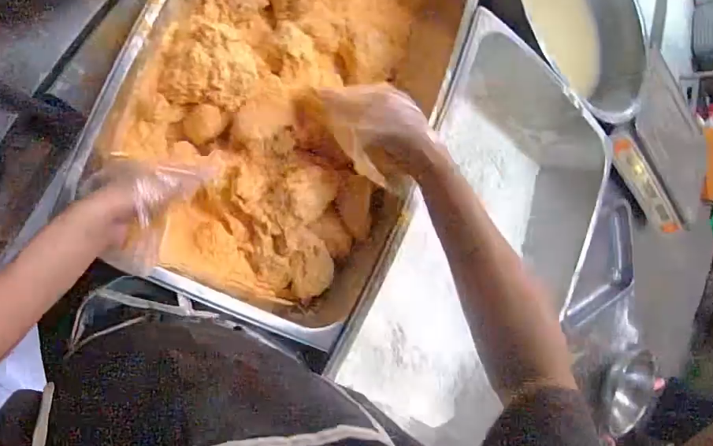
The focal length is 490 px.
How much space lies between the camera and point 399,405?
0.666 meters

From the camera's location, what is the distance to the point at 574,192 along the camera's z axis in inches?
31.60

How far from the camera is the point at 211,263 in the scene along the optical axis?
19.78 inches

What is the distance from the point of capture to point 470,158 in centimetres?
68.2

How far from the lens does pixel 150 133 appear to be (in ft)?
1.632

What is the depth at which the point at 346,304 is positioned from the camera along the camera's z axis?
0.508m

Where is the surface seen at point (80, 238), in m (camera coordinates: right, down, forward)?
(-0.212, 0.010, 0.331)

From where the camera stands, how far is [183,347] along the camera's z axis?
1.258 ft

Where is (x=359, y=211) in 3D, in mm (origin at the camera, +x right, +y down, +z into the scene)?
(4, -13, 541)

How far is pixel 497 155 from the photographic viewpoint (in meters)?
0.706

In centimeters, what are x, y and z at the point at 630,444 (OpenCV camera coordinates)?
(73.9, 50.3, 98.5)

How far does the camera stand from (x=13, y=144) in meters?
0.448
